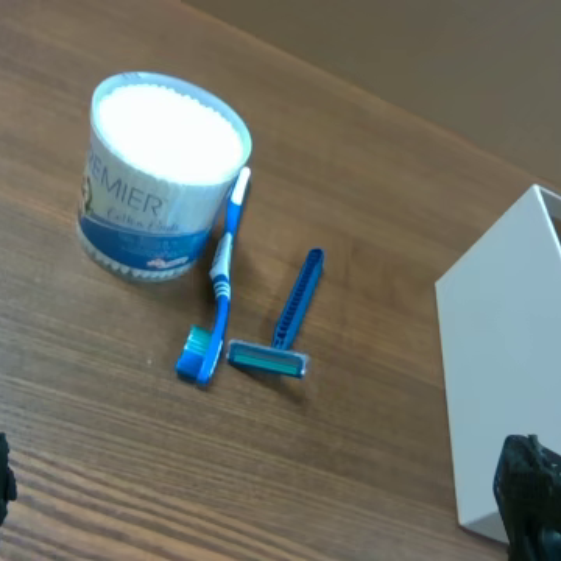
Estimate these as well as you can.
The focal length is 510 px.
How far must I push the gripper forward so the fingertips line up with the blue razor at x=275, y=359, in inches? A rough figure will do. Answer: About 6 in along the axis.
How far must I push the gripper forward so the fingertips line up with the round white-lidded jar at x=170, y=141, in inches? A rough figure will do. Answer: About 7 in along the axis.
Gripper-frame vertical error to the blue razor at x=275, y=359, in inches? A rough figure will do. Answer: For the arm to point straight at the blue razor at x=275, y=359, its up/down shift in the tool frame is 3 in down.
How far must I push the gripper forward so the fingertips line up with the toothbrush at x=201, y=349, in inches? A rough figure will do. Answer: About 6 in along the axis.
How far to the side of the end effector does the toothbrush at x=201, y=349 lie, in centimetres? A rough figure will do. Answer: 3 cm to the left to line up with the toothbrush at x=201, y=349.
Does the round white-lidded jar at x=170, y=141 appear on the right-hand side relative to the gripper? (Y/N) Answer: N
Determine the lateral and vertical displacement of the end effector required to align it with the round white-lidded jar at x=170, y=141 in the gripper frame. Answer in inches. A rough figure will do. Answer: The alignment correction needed for the round white-lidded jar at x=170, y=141 in the end effector's frame is 2 in to the left and 1 in up.
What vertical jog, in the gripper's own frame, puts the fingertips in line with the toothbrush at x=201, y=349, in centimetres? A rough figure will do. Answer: The TCP, moving up or down in the end effector's frame to center on the toothbrush at x=201, y=349, needs to go 7 cm down.
